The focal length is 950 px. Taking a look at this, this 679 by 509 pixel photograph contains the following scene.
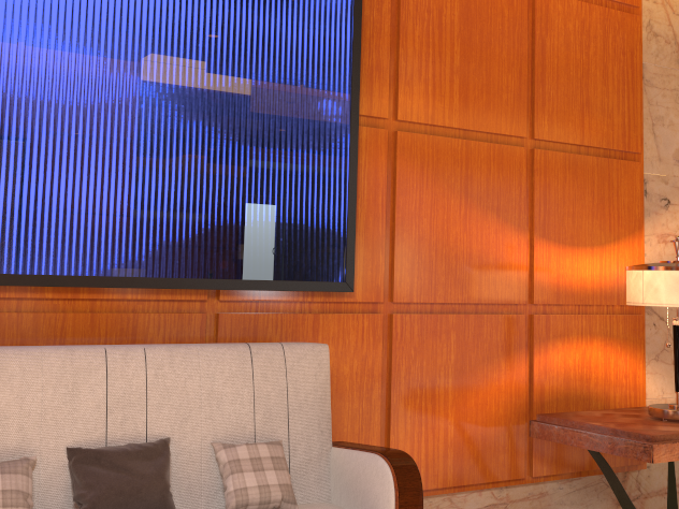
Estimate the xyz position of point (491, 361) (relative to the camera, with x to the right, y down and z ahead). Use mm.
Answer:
(699, 489, 4402)

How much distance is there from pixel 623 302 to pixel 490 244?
0.91 metres

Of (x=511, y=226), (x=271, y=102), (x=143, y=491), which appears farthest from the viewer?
(x=511, y=226)

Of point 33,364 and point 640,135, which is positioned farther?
point 640,135

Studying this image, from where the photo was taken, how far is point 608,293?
4.79 metres

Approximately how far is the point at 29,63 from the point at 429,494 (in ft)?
7.96

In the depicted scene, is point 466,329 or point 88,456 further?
point 466,329

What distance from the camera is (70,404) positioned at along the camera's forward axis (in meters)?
3.17

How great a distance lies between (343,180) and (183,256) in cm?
76

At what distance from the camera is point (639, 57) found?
4948 mm

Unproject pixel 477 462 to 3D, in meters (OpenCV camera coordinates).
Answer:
(0.62, 0.93, 4.35)

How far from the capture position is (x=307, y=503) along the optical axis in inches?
139

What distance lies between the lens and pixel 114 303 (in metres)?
3.56

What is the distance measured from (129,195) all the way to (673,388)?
3.12 m

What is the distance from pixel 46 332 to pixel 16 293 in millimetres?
170

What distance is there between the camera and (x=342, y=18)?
13.0ft

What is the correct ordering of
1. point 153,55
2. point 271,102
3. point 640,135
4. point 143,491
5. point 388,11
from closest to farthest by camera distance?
1. point 143,491
2. point 153,55
3. point 271,102
4. point 388,11
5. point 640,135

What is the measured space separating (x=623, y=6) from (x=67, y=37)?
2969 mm

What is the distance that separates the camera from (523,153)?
14.8 feet

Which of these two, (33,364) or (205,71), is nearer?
(33,364)

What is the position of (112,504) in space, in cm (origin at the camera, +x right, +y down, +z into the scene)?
(-70, 76, 307)

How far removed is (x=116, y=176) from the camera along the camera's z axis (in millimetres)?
3491

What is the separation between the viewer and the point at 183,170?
3.62m
